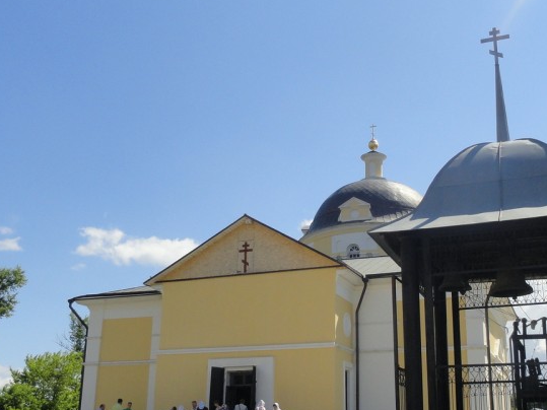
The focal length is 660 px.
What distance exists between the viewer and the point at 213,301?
2128cm

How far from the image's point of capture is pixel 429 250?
803 cm

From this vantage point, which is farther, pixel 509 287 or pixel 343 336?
pixel 343 336

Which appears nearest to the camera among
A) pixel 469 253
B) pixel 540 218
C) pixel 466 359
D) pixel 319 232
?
pixel 540 218

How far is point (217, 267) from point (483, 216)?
14.9 m

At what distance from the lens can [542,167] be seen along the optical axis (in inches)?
317

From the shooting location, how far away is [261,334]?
20386 millimetres

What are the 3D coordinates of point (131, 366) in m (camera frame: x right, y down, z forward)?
(-4.87, 5.63, 23.29)

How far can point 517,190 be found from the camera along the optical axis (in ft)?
26.1

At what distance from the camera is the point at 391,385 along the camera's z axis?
20.5m

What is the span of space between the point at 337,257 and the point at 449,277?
18604mm

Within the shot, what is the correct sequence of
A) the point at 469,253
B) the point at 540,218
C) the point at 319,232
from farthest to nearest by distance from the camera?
the point at 319,232 → the point at 469,253 → the point at 540,218

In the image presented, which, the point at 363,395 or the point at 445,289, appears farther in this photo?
the point at 363,395

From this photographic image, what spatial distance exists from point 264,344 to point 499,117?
1250 centimetres

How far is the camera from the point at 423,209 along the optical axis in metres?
8.37

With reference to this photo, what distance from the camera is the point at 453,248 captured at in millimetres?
8293

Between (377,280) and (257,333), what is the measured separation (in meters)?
4.34

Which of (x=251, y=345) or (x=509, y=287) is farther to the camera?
(x=251, y=345)

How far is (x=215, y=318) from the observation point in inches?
830

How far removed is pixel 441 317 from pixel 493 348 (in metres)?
14.8

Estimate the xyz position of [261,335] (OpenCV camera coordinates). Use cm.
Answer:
(-36, 403, 2035)

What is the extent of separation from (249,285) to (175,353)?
3.21 metres

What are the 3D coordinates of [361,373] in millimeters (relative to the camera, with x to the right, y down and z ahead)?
(2838, 5458, 20871)
